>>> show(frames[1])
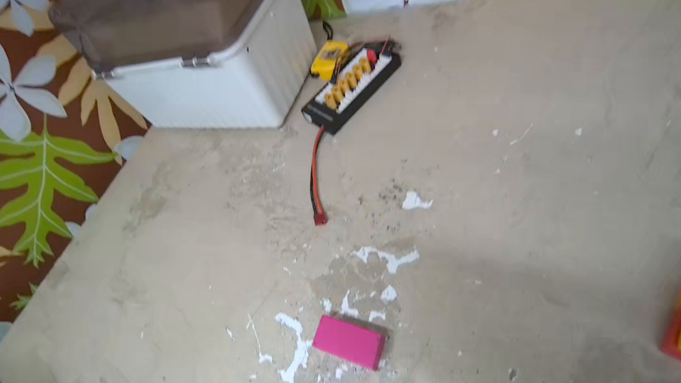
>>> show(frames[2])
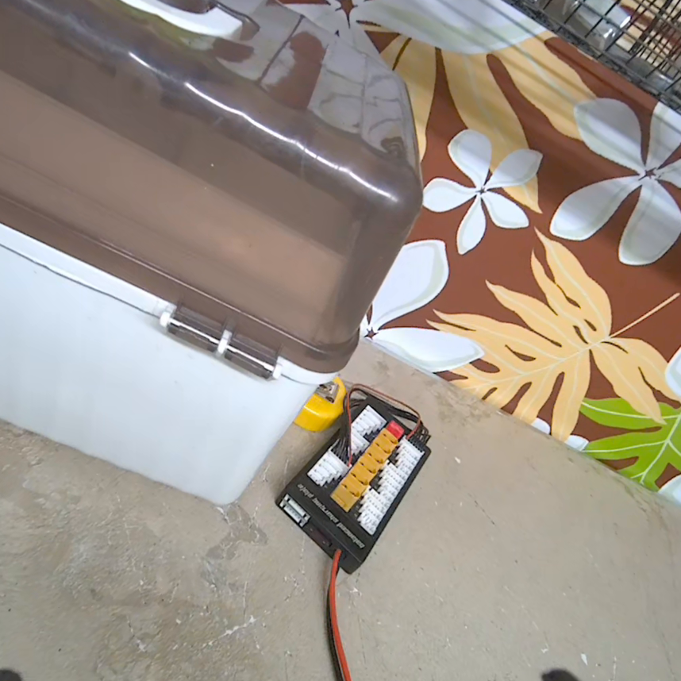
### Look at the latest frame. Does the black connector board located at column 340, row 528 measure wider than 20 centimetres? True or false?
false

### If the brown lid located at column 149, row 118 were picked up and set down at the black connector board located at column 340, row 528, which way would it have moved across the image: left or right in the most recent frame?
right

